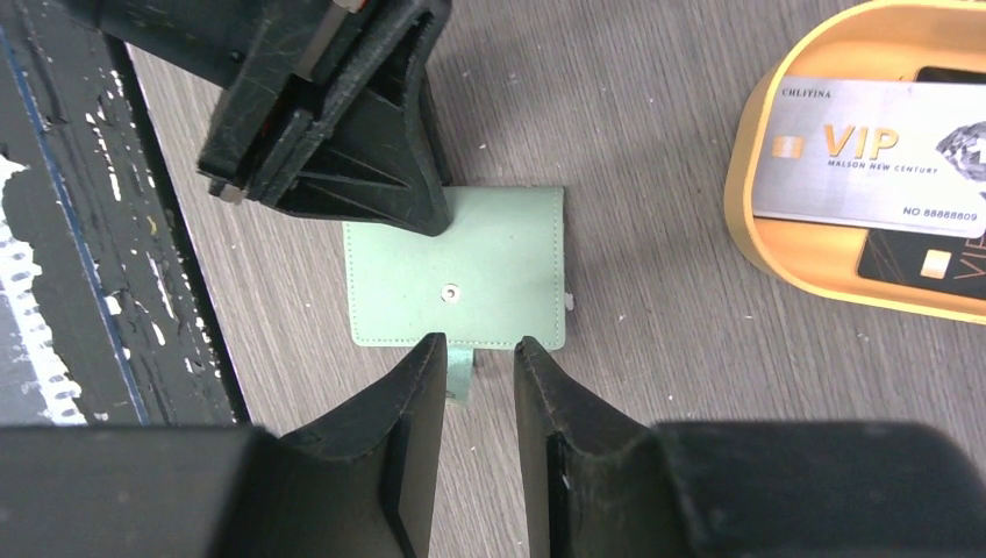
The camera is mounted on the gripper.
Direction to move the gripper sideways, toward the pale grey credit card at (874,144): right.
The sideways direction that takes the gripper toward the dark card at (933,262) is right.
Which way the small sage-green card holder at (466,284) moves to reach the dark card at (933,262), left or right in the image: right.
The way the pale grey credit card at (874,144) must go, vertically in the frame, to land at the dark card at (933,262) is down.
